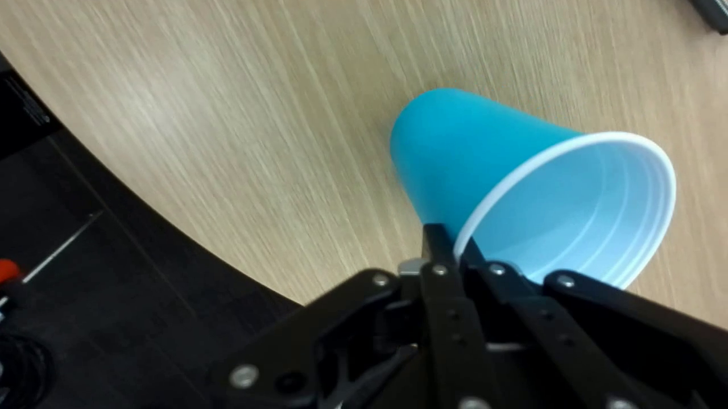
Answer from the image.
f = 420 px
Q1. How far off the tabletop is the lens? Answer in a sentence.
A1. It's 25.9 centimeters up.

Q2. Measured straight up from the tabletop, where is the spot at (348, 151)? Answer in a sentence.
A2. Its height is 0.0 centimeters.

